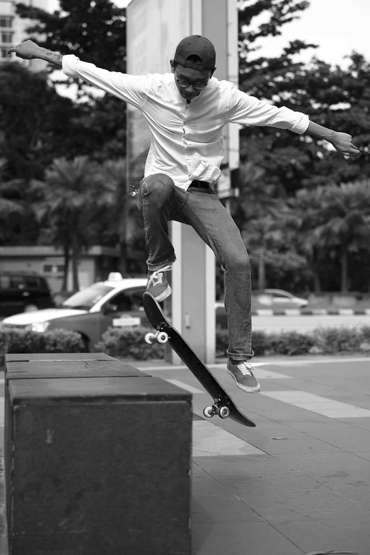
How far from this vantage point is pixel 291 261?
4134 cm

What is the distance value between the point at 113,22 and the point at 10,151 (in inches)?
547

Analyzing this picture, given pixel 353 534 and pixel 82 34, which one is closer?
pixel 353 534

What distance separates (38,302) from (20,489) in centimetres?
2482

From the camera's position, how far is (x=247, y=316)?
4.23 m

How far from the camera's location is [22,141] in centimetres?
4619

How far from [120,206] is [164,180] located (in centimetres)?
2611

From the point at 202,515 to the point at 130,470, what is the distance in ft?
3.01

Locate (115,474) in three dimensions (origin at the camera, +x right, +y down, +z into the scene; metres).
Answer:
(-0.28, 0.80, 2.72)

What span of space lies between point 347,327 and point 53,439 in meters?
12.2

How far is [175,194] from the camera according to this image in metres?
4.33

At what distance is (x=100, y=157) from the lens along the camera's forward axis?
3425cm

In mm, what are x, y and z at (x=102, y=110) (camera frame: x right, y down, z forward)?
(-4281, -8707, 35031)

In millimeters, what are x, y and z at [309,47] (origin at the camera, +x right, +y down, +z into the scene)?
(6462, -11989, 35062)

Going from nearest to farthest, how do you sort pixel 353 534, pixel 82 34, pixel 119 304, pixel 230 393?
1. pixel 353 534
2. pixel 230 393
3. pixel 119 304
4. pixel 82 34

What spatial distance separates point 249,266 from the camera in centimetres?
412

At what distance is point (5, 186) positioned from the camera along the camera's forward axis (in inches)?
1137

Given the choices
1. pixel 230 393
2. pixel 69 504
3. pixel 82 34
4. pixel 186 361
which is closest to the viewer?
pixel 69 504

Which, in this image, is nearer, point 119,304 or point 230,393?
point 230,393

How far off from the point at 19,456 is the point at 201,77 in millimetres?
2480

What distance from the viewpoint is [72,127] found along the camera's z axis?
37719 mm

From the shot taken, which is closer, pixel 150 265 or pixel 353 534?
pixel 353 534

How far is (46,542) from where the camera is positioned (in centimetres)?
266
